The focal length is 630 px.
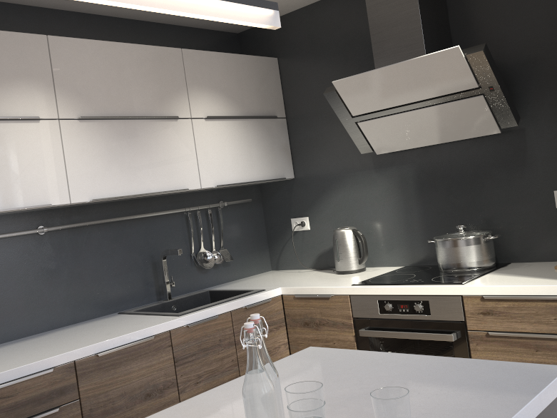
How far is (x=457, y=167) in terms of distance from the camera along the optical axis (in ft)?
11.2

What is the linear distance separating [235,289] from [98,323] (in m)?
0.82

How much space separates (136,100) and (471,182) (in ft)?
5.91

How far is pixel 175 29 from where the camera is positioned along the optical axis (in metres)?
3.90

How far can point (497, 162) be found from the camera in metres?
3.27

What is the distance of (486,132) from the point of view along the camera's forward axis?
10.5ft

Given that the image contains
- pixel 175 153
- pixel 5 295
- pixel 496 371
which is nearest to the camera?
pixel 496 371

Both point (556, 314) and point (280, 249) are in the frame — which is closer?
point (556, 314)

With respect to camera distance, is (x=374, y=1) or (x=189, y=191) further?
(x=189, y=191)

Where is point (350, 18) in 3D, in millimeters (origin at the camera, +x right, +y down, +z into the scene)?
(423, -1120, 3733)

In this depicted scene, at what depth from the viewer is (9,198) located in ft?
8.78

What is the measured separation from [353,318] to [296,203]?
1.12 metres

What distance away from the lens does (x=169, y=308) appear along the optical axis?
3.50 metres

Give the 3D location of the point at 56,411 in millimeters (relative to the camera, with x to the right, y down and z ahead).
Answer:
(-867, 790, 2444)

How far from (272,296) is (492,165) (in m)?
1.33

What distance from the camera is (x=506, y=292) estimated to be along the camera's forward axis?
2.70 m

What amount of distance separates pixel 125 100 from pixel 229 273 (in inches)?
54.6

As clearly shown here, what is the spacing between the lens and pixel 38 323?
3.06 meters

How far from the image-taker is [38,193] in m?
2.78

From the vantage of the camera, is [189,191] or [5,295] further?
[189,191]

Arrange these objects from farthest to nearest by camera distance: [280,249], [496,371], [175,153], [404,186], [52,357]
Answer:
[280,249]
[404,186]
[175,153]
[52,357]
[496,371]

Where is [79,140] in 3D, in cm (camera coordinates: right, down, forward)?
(-95, -33, 296)

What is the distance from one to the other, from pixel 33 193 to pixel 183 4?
177 cm
